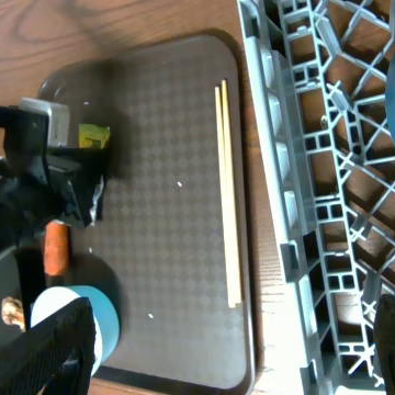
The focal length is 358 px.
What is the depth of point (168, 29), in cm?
41.2
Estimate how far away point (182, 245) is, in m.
0.416
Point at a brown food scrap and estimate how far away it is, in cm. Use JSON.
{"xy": [11, 313], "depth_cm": 51.3}
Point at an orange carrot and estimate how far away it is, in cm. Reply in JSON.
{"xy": [55, 247], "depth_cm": 47.0}
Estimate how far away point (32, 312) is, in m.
0.458
